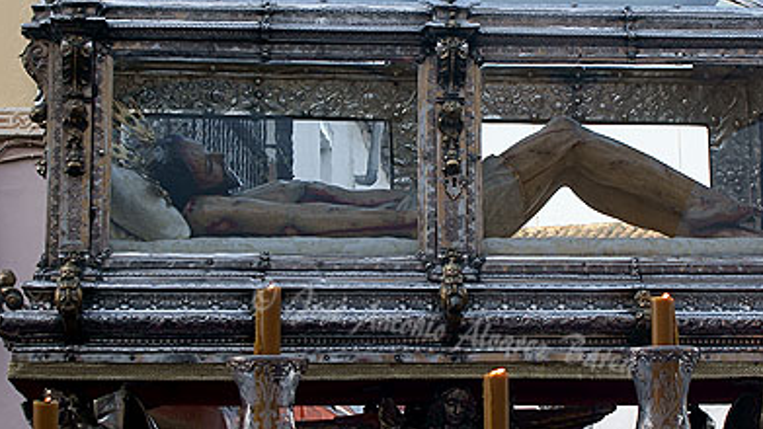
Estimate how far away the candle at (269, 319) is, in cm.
499.2
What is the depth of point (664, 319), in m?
5.055
